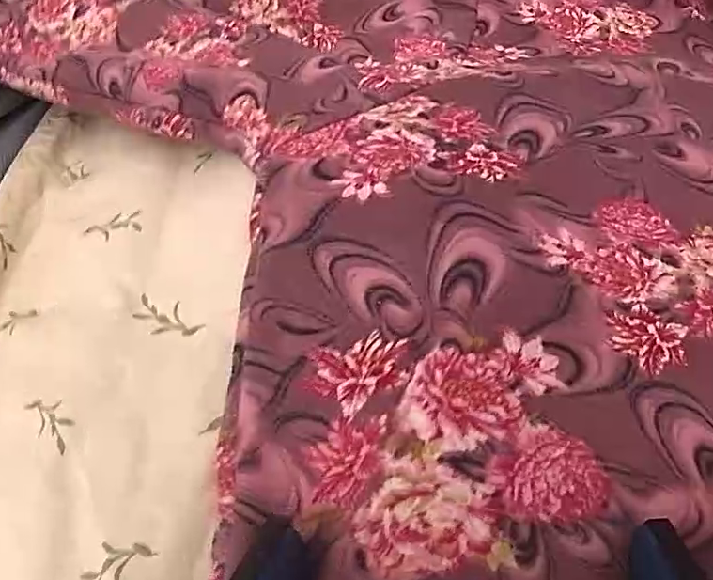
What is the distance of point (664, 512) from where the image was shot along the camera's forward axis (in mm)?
99

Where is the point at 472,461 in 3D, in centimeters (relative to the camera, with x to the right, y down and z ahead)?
(2.3, 3.5, 11.3)

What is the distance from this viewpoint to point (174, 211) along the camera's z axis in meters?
0.207

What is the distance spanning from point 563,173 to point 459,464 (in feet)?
0.318

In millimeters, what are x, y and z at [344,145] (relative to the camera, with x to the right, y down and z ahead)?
(-5, -46, 181)

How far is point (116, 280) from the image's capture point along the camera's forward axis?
18.8 cm

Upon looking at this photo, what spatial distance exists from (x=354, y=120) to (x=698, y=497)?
15.1 centimetres

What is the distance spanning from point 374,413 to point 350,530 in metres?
0.027

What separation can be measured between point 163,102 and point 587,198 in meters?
0.151

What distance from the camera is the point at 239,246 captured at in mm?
187

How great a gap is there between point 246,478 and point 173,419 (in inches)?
1.62

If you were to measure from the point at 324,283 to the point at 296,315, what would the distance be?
11mm

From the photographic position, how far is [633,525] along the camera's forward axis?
98 mm

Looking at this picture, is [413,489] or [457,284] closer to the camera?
[413,489]

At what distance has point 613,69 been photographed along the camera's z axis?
0.206m

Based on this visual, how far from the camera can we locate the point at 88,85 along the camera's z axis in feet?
0.666

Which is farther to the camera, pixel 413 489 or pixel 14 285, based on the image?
pixel 14 285

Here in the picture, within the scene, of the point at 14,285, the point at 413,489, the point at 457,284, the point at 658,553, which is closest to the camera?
the point at 658,553

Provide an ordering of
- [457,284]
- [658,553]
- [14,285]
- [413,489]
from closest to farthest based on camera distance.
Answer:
[658,553]
[413,489]
[457,284]
[14,285]

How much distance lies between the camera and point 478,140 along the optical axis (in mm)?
177

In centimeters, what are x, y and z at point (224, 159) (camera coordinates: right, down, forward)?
(-5.2, -5.1, 21.8)

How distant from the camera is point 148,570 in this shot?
0.408 feet
